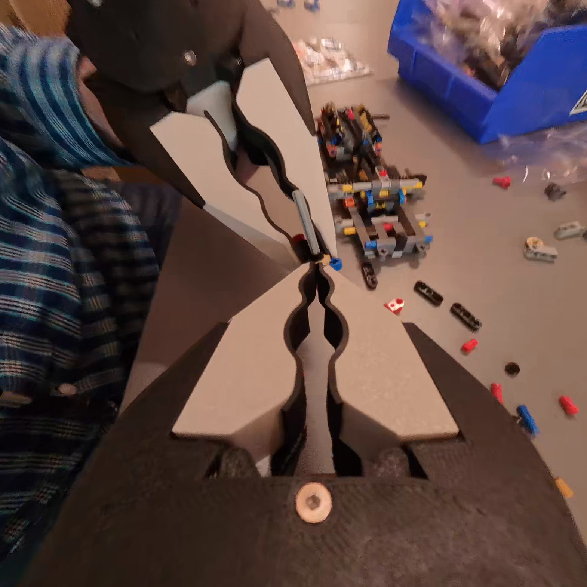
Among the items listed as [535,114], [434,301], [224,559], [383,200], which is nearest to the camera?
[224,559]

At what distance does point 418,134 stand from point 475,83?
0.067 metres

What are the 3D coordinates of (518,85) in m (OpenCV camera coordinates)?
(0.210, -0.192, 0.262)

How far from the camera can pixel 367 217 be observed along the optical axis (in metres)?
0.251

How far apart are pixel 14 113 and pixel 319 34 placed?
493 millimetres

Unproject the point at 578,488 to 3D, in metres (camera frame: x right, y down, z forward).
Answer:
(0.151, 0.102, 0.144)

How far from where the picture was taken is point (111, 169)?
66.4 cm

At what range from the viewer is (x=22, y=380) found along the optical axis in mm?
177

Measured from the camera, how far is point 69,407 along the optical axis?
21.3 centimetres

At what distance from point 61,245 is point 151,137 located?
135mm

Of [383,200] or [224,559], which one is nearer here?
[224,559]

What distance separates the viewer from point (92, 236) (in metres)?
0.334

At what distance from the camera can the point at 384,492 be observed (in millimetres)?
49

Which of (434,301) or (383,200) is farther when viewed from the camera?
(383,200)

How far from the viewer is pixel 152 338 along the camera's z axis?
0.210 metres

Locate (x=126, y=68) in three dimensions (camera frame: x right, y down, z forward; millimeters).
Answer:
(-71, -97, 138)

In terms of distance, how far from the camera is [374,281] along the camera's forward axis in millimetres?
221

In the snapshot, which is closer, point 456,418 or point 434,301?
point 456,418

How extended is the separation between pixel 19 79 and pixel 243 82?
0.181 metres

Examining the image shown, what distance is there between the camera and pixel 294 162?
0.491 feet

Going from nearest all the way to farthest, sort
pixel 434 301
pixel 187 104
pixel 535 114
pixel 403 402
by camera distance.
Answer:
pixel 403 402, pixel 187 104, pixel 434 301, pixel 535 114

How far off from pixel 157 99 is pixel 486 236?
0.252 meters

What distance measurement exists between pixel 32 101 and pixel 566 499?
1.335 ft
